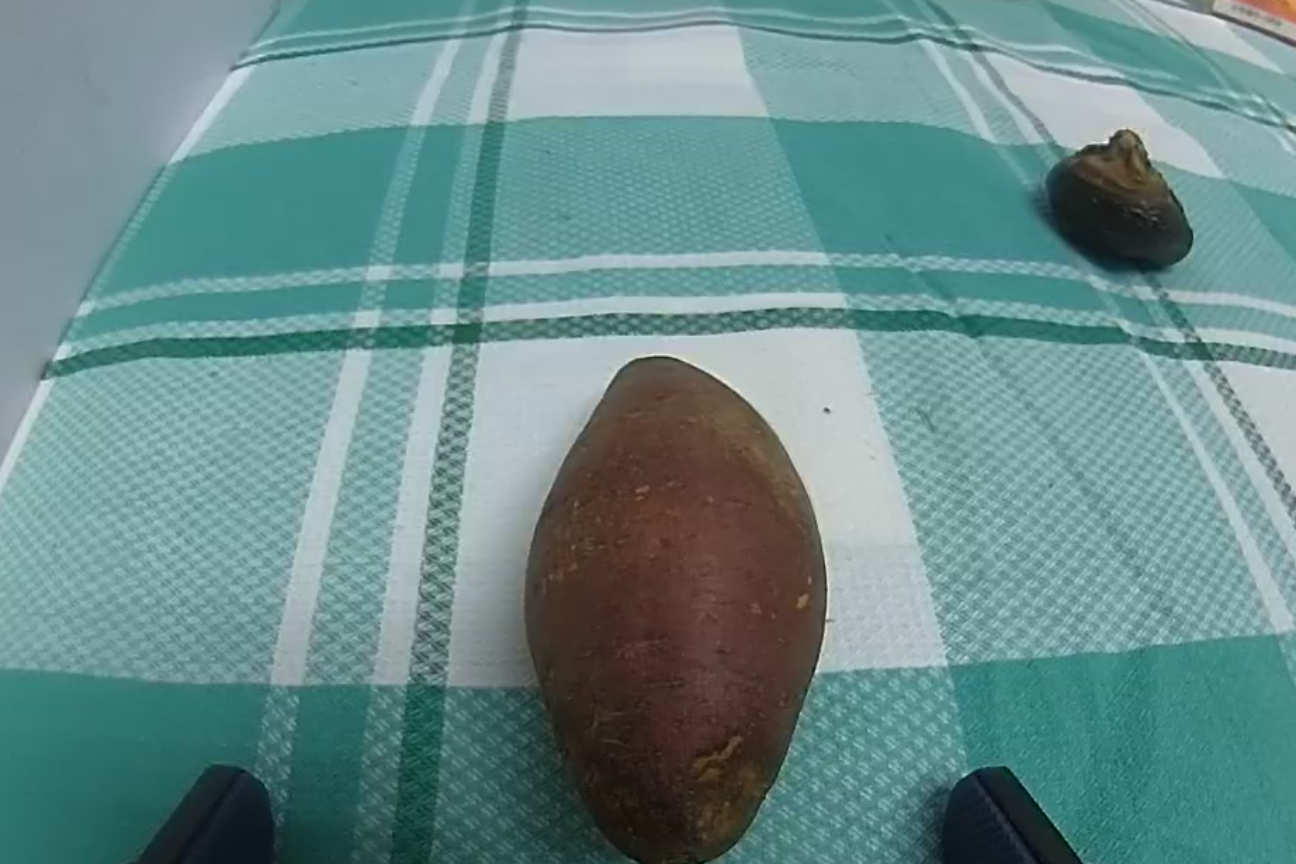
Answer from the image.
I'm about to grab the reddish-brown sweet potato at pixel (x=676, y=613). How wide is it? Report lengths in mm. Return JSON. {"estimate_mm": 38}
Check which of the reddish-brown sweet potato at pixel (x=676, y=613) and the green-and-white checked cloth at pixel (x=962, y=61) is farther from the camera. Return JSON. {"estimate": "green-and-white checked cloth"}
